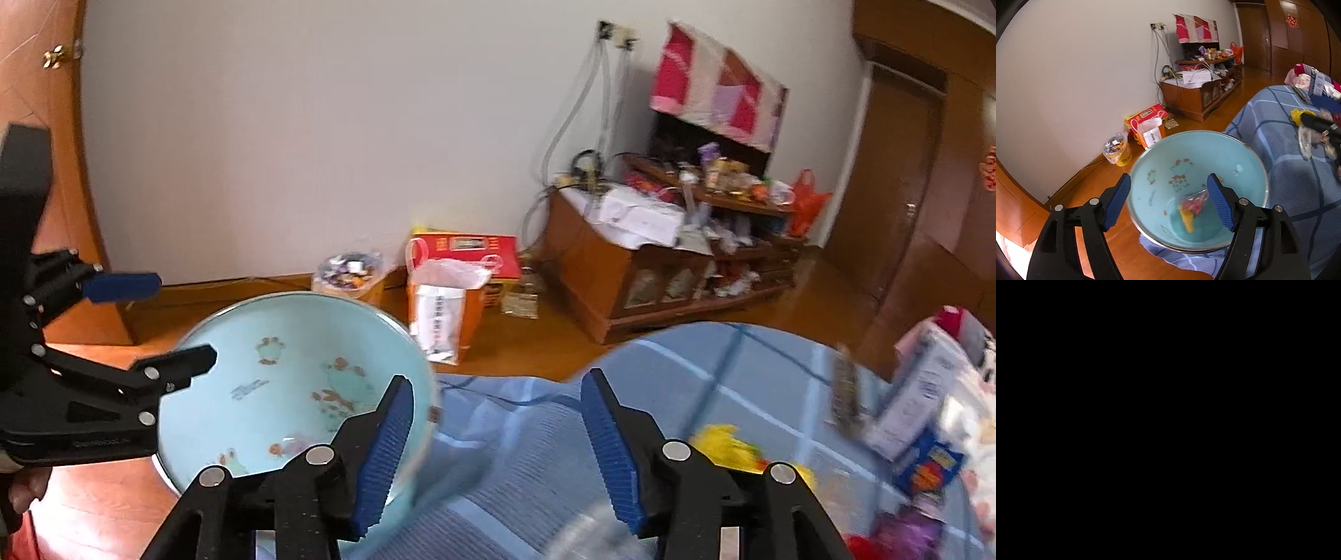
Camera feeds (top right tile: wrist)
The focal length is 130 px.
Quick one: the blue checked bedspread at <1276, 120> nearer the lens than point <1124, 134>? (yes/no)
Yes.

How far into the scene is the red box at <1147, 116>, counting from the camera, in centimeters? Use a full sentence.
From the lens, the red box at <1147, 116> is about 111.9 cm away.

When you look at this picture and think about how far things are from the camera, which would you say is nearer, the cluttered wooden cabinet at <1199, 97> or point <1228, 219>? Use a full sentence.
Looking at the cluttered wooden cabinet at <1199, 97> and point <1228, 219>, what sits nearer the lens is point <1228, 219>.

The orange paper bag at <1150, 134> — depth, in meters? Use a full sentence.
Along the camera's viewing axis, the orange paper bag at <1150, 134> is 0.946 m out.

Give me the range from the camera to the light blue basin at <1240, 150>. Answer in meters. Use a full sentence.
In this image, the depth of the light blue basin at <1240, 150> is roughly 0.225 m.

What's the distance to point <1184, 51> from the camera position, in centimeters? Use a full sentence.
Along the camera's viewing axis, point <1184, 51> is 121.4 cm out.

